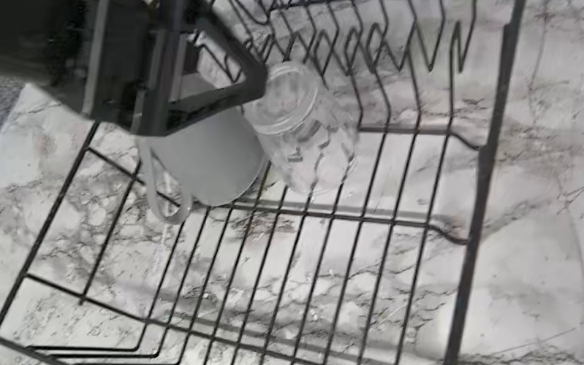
Q: How far does the camera sit from the point at <541, 101>, in inches?
A: 15.6
Q: Quick one: the point at <397, 63> nearer the lens than the point at <265, 323>? Write 1 for yes and 0 for no.
A: 0
Q: What is the depth value of the point at <579, 283>, in inches?
A: 12.4
Q: Is the camera closer to the point at <552, 362> than to the point at <310, 101>? Write 1 for yes and 0 for no.
A: 1
Q: Distance of the point at <409, 317> relative to the point at <397, 63>, in inches?
A: 9.4
Q: At what distance from the camera does the point at <409, 317> appear, in inches?
A: 13.9
